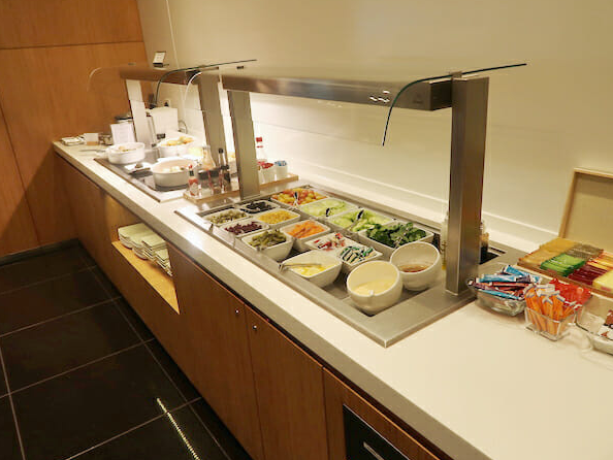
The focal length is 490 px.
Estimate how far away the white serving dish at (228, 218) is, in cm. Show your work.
Edges: (207, 221), (244, 212)
Real size: about 13.8 cm
Size in the image = sqrt((244 - 207)^2 + (221 - 212)^2) = 38 px
Distance = focal length * real size / size in the image = 490 * 13.8 / 38 = 177.9 cm
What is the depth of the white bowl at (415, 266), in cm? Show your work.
Edges: (389, 260), (442, 260)
Real size: about 14.1 cm
Size in the image = 442 - 389 = 53 px
Distance = focal length * real size / size in the image = 490 * 14.1 / 53 = 130.4 cm
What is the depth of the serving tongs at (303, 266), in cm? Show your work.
Edges: (278, 266), (322, 266)
Real size: about 11.9 cm
Size in the image = 322 - 278 = 44 px
Distance = focal length * real size / size in the image = 490 * 11.9 / 44 = 132.5 cm
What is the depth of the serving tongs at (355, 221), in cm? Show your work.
Edges: (363, 209), (351, 231)
Real size: about 8.5 cm
Size in the image = sqrt((363 - 351)^2 + (231 - 209)^2) = 25 px
Distance = focal length * real size / size in the image = 490 * 8.5 / 25 = 166.6 cm
